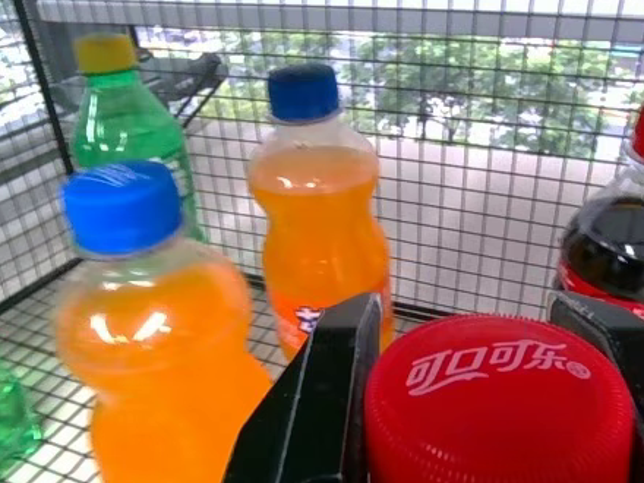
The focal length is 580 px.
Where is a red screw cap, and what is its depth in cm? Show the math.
Location: (499, 429)
Endpoints: (369, 453), (630, 453)
Size in the image = 630 - 369 = 261 px
True size ≈ 2.8 cm
Distance from the camera = focal length × true size / size in the image = 580 × 2.8 / 261 = 6.2 cm
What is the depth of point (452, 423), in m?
0.06
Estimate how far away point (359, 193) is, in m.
0.26
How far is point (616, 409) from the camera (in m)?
0.06
